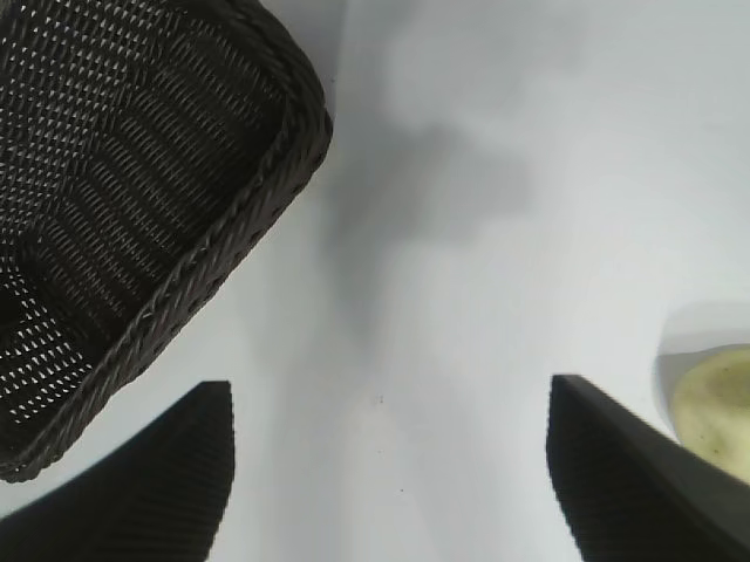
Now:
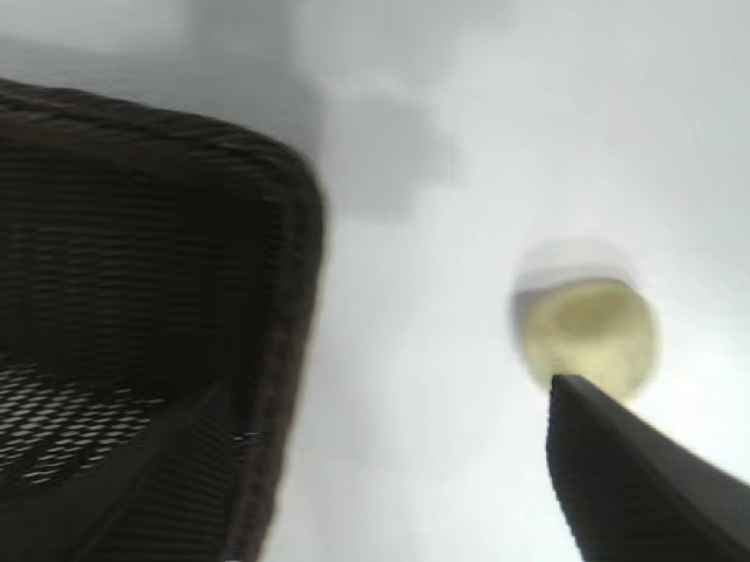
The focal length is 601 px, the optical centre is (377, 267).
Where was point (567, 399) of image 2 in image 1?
on the gripper
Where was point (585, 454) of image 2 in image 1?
on the gripper
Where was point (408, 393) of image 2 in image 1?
hidden
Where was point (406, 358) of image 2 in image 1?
hidden
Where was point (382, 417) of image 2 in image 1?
hidden
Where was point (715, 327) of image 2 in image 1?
out of view
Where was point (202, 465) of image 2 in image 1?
on the gripper
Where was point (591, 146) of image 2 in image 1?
out of view
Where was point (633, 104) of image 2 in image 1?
out of view
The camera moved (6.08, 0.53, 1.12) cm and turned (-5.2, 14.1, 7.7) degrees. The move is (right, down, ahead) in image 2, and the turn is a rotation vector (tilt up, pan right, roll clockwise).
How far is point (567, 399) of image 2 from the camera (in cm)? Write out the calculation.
Match in image 1: it moves with the camera, so can't triangulate
Depth by eye ≈ 10.9 cm
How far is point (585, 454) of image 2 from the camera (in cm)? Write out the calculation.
Match in image 1: it moves with the camera, so can't triangulate
Depth by eye ≈ 10.2 cm
